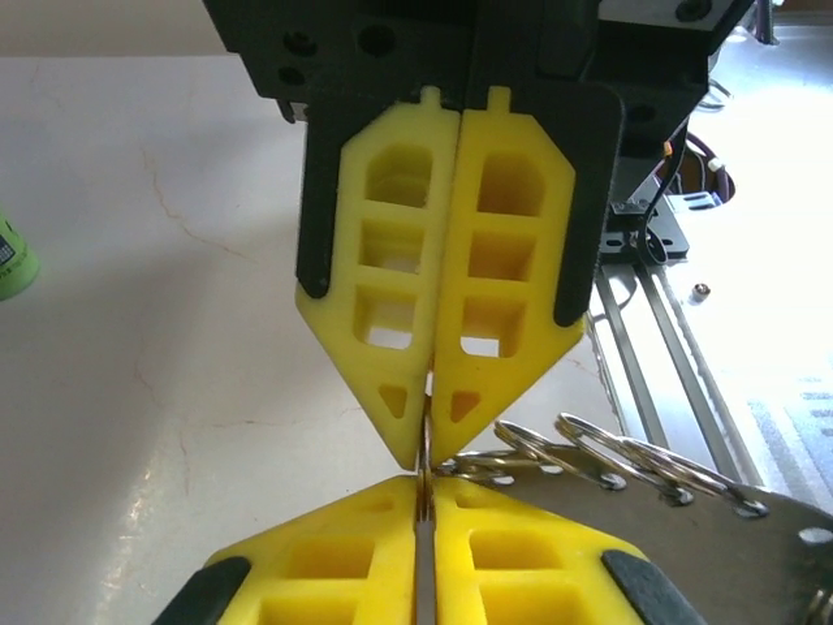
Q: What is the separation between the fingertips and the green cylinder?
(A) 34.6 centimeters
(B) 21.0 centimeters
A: A
